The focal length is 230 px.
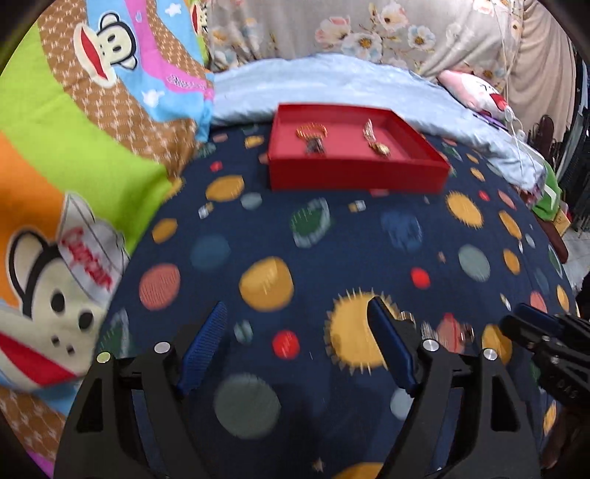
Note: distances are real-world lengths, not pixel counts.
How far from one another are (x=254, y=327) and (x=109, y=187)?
0.730 feet

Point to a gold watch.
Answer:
(374, 142)

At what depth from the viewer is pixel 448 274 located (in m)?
0.195

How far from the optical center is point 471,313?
0.537 feet

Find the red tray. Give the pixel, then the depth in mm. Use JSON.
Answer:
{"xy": [354, 177], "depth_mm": 261}

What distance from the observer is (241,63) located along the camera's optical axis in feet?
2.988

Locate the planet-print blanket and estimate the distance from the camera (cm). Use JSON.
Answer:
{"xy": [332, 251], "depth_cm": 21.6}

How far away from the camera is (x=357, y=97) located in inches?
18.91

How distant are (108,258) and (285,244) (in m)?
0.204

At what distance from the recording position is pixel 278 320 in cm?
17.1

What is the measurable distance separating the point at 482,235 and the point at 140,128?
0.545 metres

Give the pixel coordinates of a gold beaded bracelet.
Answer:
[312,132]

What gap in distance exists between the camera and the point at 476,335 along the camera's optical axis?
0.149 m

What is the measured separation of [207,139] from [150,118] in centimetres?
13.1

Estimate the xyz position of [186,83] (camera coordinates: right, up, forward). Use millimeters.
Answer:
(-283, 406, 434)

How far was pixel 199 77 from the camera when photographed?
0.478 m

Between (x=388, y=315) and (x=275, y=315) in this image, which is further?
(x=275, y=315)

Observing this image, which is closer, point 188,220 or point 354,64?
point 188,220

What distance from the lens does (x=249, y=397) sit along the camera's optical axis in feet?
0.429

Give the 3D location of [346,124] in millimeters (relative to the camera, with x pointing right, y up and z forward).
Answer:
(108, 241, 422)

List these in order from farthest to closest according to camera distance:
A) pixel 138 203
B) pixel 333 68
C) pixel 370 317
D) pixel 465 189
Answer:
pixel 333 68 → pixel 465 189 → pixel 138 203 → pixel 370 317
